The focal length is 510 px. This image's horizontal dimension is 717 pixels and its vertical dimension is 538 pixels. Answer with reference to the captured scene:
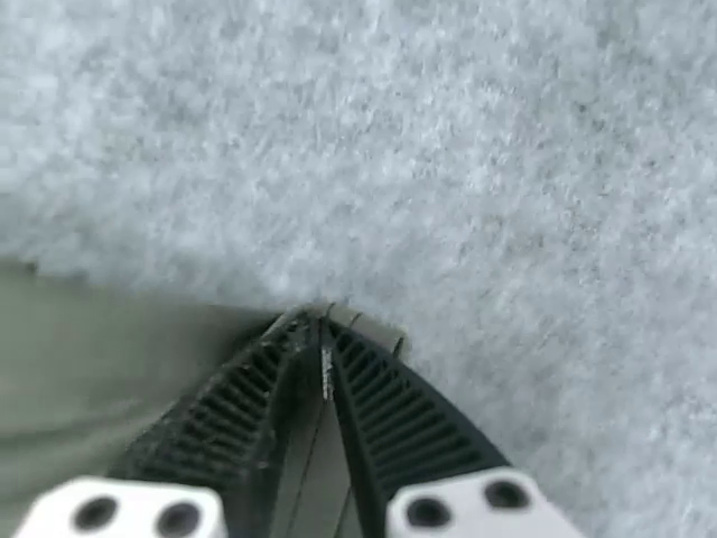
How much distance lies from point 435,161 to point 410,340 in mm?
44

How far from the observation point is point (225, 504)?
0.256ft

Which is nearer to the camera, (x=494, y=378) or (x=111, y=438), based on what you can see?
(x=111, y=438)

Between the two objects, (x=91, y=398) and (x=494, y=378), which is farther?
(x=494, y=378)

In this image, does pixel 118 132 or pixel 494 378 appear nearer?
pixel 118 132

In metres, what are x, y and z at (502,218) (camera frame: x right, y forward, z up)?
(0.037, 0.126, 0.011)

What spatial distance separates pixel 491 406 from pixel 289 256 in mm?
66

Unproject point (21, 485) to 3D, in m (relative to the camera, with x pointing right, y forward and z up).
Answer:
(-0.072, 0.110, -0.049)

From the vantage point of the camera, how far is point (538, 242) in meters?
0.129

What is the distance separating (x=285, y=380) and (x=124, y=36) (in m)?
0.078

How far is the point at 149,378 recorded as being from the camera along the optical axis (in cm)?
11.2

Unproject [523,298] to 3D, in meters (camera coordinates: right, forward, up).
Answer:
(0.044, 0.130, -0.009)

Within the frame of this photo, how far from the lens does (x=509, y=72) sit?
120mm

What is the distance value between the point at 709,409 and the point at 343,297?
0.368ft

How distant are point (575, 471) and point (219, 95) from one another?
13.4 cm

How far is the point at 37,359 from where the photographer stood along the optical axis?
4.20 inches

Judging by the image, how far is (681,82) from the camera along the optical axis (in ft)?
0.421

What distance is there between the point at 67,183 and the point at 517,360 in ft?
0.373

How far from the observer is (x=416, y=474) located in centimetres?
8.4

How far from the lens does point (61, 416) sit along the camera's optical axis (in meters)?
0.109

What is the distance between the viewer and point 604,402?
139mm
